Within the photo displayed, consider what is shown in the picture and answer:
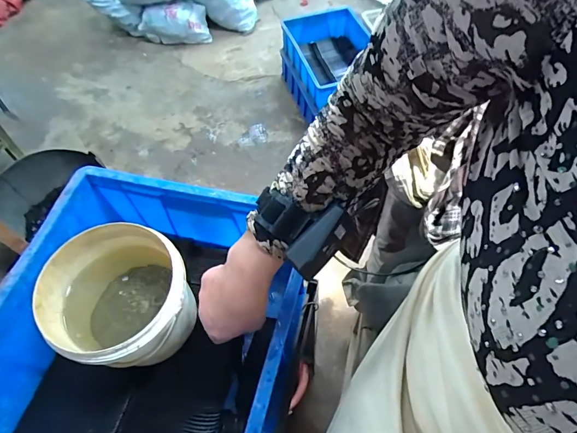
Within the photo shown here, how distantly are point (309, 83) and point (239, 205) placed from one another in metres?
1.260

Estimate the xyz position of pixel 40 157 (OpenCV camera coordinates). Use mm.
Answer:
(-888, -212, 1297)

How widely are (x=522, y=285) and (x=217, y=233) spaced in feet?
1.559

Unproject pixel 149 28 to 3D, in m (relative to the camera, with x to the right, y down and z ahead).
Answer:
(-0.819, -1.105, 2.132)

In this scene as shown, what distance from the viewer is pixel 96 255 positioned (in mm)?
470

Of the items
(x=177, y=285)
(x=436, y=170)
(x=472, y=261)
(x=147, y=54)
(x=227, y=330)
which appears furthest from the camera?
(x=147, y=54)

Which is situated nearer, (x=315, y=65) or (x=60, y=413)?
(x=60, y=413)

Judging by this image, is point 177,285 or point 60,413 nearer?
point 177,285

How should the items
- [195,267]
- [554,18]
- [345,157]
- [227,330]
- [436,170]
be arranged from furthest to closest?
[195,267], [436,170], [227,330], [345,157], [554,18]

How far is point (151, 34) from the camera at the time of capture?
2145 millimetres

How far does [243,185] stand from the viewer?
1.543m

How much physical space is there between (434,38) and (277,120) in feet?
5.253

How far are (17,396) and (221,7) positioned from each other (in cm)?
225.6

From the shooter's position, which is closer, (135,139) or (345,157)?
(345,157)

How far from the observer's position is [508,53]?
147mm

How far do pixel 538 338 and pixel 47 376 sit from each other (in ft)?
1.943

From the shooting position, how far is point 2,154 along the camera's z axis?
4.647 ft

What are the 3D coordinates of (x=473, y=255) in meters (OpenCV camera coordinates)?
(0.091, 0.019, 0.178)

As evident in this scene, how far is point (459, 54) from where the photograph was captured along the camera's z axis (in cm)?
17.3

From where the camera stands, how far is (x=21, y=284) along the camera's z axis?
0.441 m

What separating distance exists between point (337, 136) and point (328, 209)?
0.066 m

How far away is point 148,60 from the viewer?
2.058 m

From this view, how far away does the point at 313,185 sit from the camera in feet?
1.090
